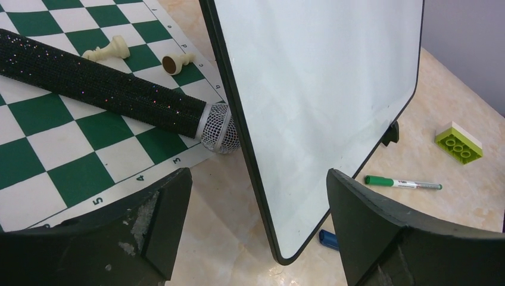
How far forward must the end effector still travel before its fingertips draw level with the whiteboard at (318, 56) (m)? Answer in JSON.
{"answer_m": 0.095}
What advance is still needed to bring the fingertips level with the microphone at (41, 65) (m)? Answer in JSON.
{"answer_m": 0.112}
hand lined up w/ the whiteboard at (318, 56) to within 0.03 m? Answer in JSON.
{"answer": false}
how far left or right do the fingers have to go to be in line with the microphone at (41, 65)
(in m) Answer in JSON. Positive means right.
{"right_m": -0.187}
